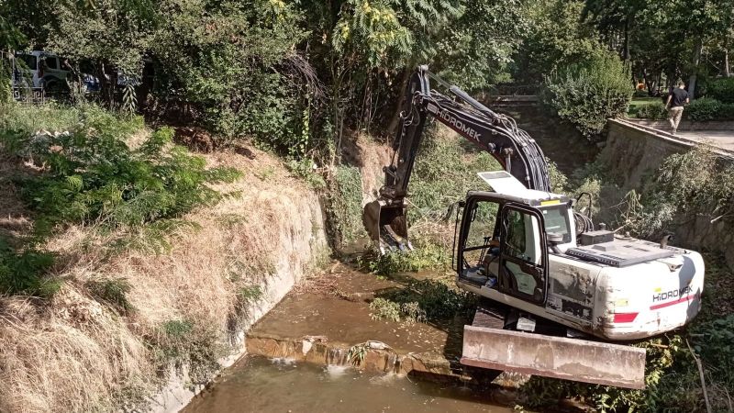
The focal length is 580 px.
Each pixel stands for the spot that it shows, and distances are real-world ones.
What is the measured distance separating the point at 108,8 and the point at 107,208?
19.9 feet

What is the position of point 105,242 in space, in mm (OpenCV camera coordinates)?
(-3495, 485, 7746)

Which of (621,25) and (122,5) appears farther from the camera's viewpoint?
(621,25)

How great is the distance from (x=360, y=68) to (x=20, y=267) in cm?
1010

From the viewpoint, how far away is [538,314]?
25.6 ft

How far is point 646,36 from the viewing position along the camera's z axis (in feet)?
108

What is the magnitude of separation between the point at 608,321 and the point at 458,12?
10.1m

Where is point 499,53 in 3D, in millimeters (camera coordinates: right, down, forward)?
(4408, -5079, 19234)

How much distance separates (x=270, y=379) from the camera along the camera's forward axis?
8.26 m

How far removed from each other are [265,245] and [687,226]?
333 inches

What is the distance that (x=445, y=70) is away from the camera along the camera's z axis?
745 inches

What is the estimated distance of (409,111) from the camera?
10.9 meters

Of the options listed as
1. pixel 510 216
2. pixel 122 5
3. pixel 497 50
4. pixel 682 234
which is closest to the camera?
pixel 122 5

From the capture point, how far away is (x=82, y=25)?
1231 centimetres

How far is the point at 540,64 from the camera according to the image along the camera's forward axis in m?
30.7

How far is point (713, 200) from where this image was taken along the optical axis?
36.9 ft

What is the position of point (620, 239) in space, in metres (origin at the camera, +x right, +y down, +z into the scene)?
(3.80, 0.49, 8.67)

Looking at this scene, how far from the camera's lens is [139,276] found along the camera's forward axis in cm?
739

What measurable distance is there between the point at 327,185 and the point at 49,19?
6825 mm

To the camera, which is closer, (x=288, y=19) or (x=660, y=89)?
(x=288, y=19)

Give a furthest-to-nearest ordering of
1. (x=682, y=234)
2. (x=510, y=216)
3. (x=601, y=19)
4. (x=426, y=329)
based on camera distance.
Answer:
(x=601, y=19), (x=682, y=234), (x=426, y=329), (x=510, y=216)

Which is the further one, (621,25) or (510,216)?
(621,25)

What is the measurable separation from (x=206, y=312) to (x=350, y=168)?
24.1 ft
